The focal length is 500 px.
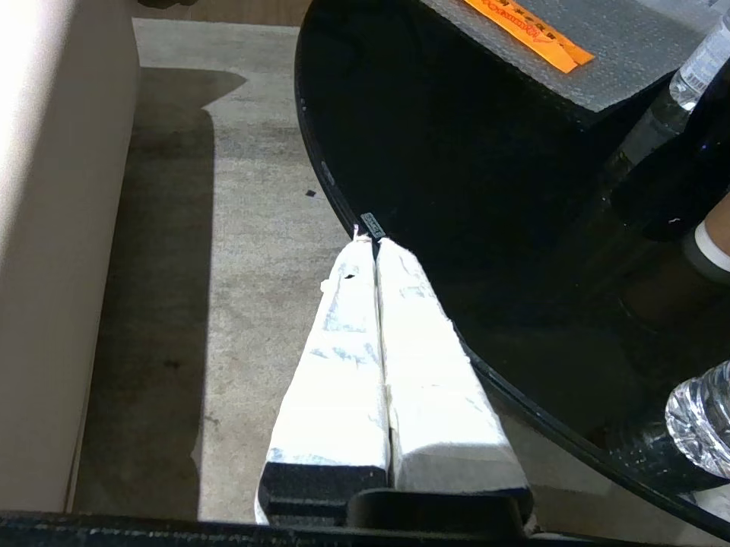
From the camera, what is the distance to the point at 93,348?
0.541 m

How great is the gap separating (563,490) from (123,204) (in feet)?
2.842

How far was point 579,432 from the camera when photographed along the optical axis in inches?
12.64

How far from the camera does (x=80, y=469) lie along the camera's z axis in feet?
2.049

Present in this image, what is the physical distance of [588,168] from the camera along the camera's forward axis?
1.557 ft

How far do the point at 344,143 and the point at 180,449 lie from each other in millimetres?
490

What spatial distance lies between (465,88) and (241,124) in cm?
64.7

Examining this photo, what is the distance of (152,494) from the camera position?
0.627 metres

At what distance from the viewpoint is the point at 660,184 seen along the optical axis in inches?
18.87

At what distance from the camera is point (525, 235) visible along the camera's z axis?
0.412 meters

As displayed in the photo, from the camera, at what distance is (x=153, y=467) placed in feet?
2.112

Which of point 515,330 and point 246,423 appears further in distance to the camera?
point 246,423

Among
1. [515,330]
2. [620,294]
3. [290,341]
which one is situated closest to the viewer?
[515,330]

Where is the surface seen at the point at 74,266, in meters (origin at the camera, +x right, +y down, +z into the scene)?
(-0.298, -0.008, 0.481)

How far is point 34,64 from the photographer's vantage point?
1.382 ft

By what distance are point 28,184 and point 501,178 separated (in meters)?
0.399

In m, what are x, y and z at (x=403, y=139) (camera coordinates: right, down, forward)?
(0.033, -0.121, 0.451)

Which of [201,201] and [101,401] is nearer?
[101,401]

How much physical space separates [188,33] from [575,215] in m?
1.085

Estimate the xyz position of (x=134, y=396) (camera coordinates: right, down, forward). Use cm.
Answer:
(-33.7, 17.9, 68.9)

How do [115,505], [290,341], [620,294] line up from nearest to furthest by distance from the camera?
[620,294] < [115,505] < [290,341]

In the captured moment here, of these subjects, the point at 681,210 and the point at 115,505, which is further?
the point at 115,505

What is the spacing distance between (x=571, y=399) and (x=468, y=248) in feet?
0.430
